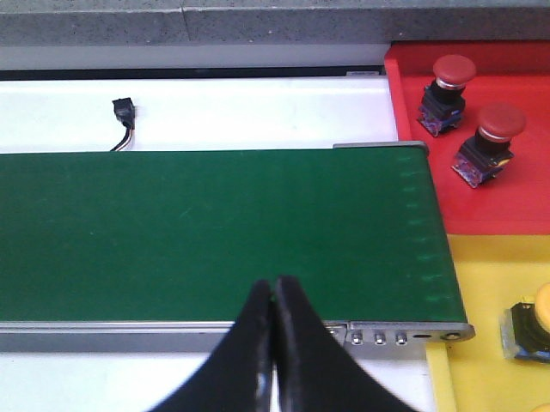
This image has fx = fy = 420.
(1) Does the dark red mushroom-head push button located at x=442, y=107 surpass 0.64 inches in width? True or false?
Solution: true
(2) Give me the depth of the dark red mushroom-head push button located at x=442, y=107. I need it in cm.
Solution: about 41.8 centimeters
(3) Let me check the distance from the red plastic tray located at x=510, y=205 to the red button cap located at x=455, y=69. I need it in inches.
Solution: about 5.3 inches
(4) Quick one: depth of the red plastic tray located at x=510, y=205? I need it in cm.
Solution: about 39.2 centimeters
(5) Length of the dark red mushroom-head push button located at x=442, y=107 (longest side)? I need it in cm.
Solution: about 8.2 centimeters
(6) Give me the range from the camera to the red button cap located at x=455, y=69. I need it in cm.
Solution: about 39.1 centimeters
